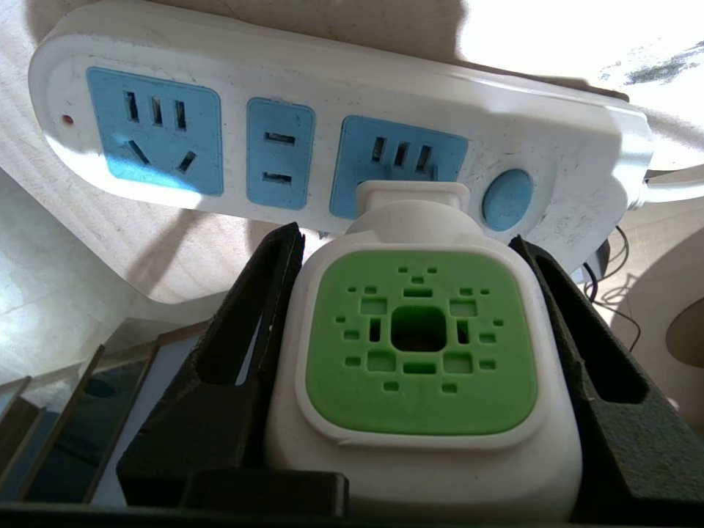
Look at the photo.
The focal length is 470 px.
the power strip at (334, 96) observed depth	0.132 m.
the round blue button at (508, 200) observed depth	0.148 m.
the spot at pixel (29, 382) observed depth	1.928 m.
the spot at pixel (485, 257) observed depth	0.090 m.
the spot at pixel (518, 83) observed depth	0.143 m.
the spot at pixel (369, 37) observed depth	0.141 m.
